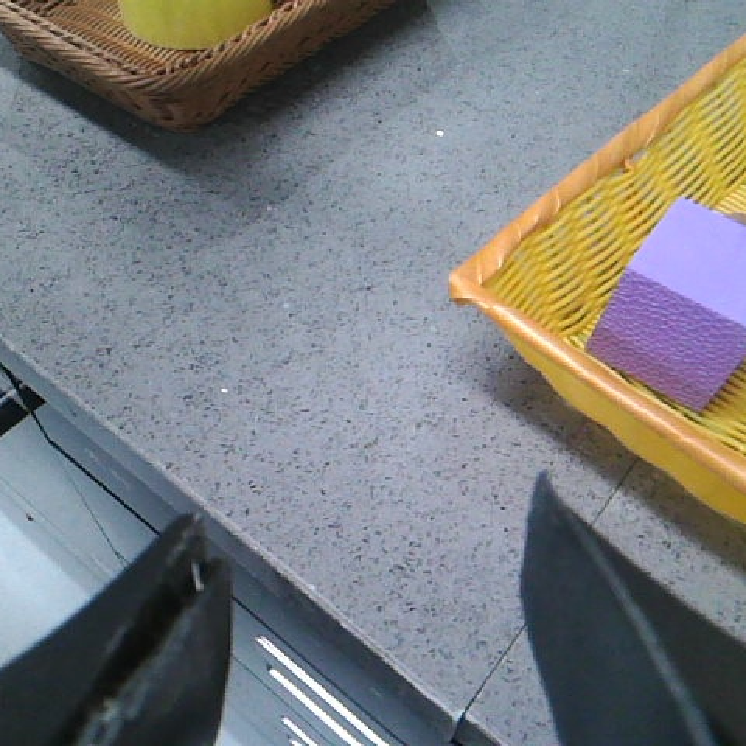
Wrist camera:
If the end effector wanted to touch the brown basket at (x=176, y=89), how should it shift along each of its own axes? Roughly is fine.
left 4 in, up 2 in and forward 14 in

How much more forward travel do the fingers need to be level with the purple sponge block? Roughly is fine.
8 in

Compute the lateral displacement of the purple sponge block from the center of the fingertips. Roughly is fine.
right 5 in

